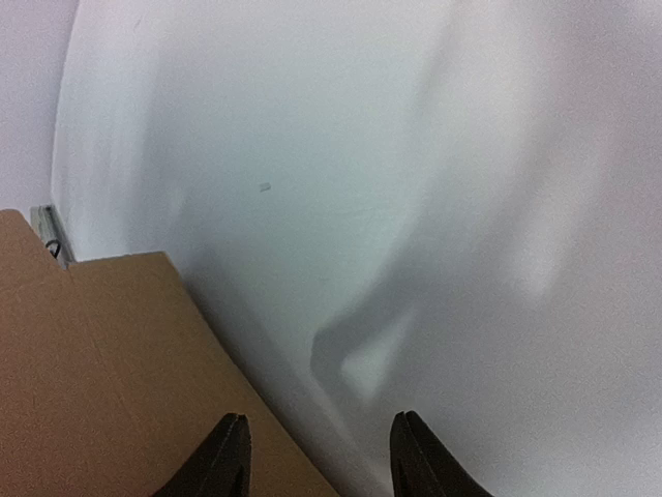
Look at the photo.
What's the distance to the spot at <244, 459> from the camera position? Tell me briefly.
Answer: About 8cm.
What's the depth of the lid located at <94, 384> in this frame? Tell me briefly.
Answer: Approximately 9cm.
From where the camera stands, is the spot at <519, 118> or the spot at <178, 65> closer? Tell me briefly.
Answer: Going with the spot at <519, 118>.
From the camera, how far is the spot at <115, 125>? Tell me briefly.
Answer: Looks like 22cm.
